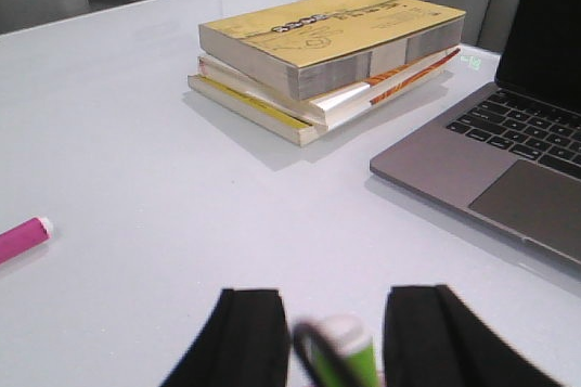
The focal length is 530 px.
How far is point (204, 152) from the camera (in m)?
0.432
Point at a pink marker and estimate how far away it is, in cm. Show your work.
Location: (34, 232)
Opposite edges: (6, 231), (18, 254)
Apparent span = sqrt((18 - 6)**2 + (254 - 231)**2) = 26 px
Real span ~ 1.5 cm
Distance = focal length * real span / apparent span = 530 * 1.5 / 26 = 30.6 cm
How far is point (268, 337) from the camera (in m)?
0.091
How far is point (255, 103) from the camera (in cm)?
46.8
